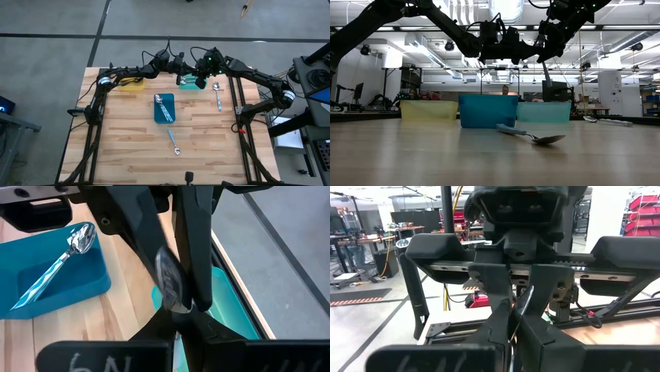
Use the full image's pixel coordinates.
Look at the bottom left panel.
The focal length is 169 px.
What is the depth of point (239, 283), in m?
0.327
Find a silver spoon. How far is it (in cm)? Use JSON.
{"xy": [170, 281], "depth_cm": 6.5}
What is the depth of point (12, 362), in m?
0.267
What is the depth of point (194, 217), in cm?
6.9
